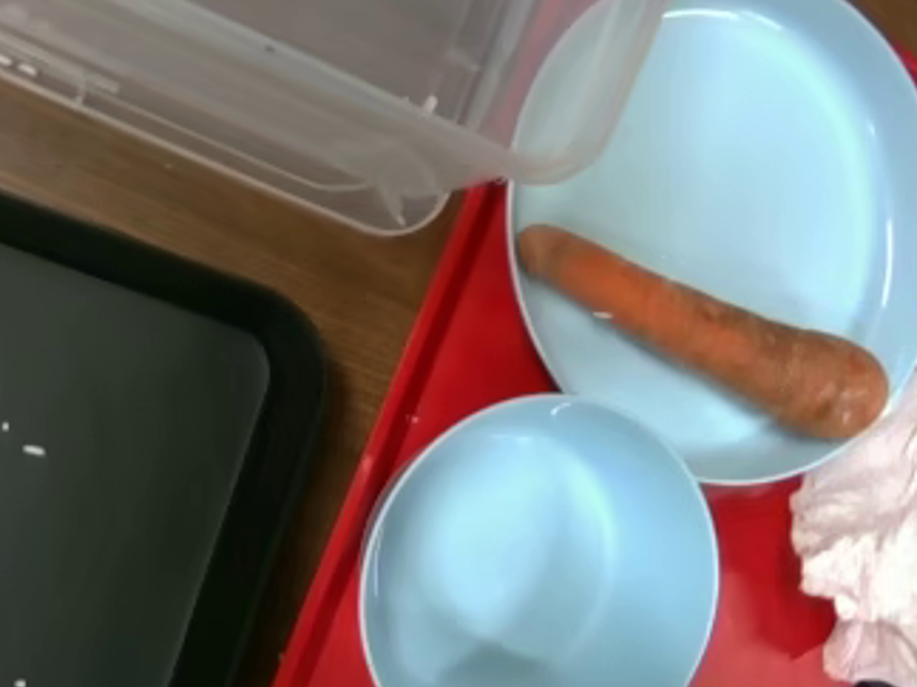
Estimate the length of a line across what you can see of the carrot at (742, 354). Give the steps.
Physical span ~ 13.3 cm
Edge pixels: (528, 271), (880, 408)
Apparent span = sqrt((880 - 528)**2 + (408 - 271)**2) = 378 px
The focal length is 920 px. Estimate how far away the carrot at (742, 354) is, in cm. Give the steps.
Distance = focal length * physical span / apparent span = 920 * 13.3 / 378 = 32.4 cm
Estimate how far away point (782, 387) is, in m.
0.317
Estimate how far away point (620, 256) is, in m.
0.314
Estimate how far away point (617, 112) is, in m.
0.220
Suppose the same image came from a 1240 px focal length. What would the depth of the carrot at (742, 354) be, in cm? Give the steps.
Distance = focal length * physical span / apparent span = 1240 * 13.3 / 378 = 43.6 cm
